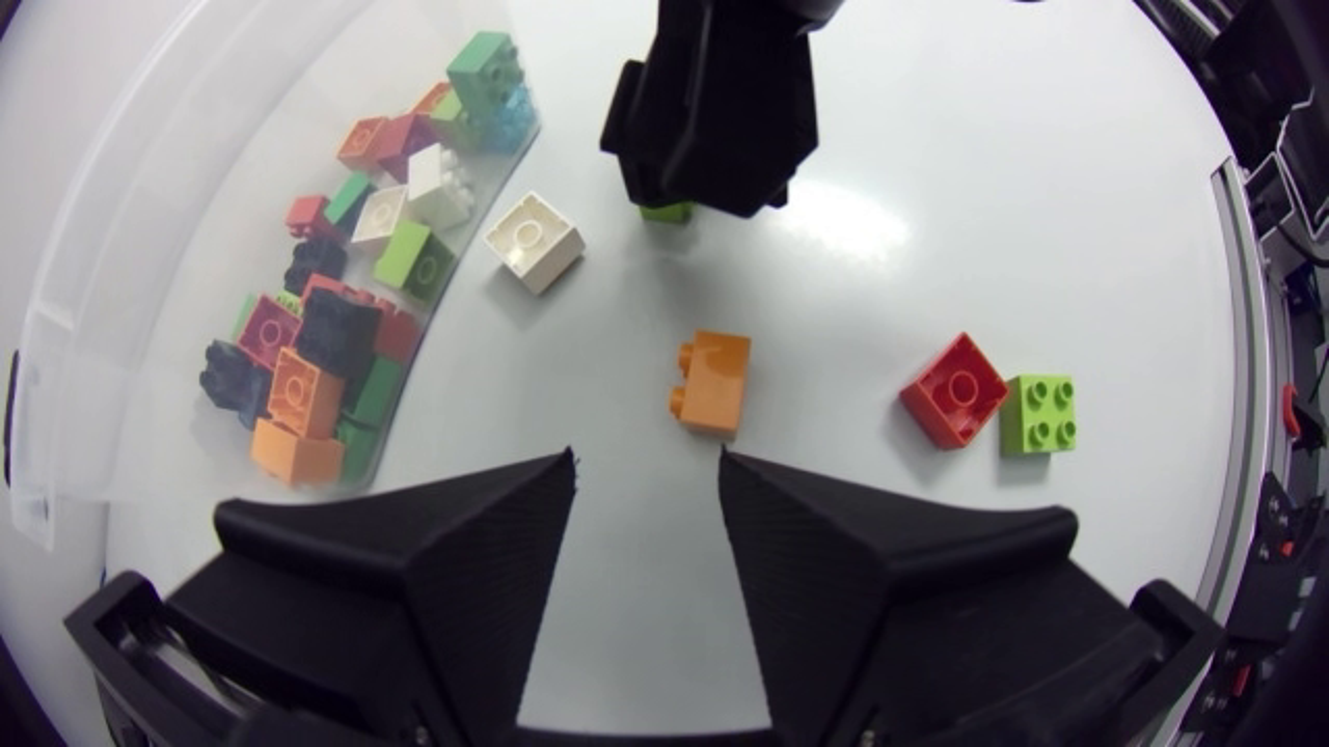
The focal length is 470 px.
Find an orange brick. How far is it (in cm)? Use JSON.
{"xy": [711, 384], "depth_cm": 15.7}
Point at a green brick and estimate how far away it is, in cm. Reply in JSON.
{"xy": [1039, 418], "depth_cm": 13.6}
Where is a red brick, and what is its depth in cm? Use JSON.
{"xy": [956, 391], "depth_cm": 15.1}
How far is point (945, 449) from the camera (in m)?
0.152
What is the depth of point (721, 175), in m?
0.087
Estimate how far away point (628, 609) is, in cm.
16.2
